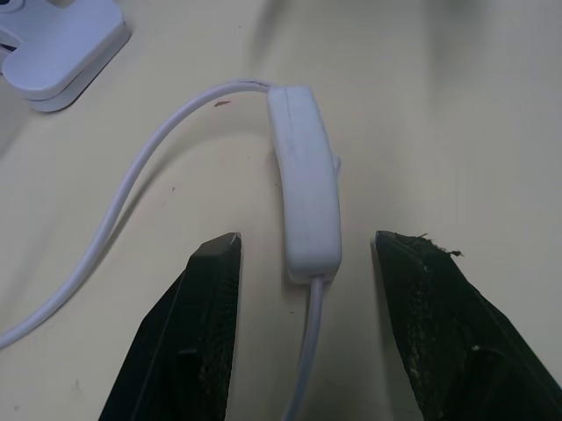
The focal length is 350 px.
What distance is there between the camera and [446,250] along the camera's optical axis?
3.95 inches

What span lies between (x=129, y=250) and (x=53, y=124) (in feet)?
0.301

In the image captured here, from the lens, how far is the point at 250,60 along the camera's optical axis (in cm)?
16.2

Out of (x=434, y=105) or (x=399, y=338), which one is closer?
(x=399, y=338)

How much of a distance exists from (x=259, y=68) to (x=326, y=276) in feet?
0.360

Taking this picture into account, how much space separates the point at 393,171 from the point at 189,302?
0.268ft

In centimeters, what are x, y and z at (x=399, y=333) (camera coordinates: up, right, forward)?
(-3.1, 3.0, 8.7)

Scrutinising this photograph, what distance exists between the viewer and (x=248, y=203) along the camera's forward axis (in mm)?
121

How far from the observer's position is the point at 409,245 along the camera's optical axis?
9.0 centimetres

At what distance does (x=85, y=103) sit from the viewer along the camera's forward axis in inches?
6.62

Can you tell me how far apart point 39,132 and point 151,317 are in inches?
5.48

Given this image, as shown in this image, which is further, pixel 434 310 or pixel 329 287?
pixel 329 287

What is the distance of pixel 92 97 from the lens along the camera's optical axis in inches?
6.68

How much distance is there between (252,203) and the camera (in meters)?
0.121

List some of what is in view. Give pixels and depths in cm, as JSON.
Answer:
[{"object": "switch", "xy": [304, 185], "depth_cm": 8.8}]

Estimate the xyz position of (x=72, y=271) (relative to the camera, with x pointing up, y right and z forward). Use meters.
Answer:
(-0.021, -0.072, 0.118)

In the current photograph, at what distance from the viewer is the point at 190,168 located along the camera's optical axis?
0.437 ft

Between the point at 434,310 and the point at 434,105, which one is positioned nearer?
the point at 434,310
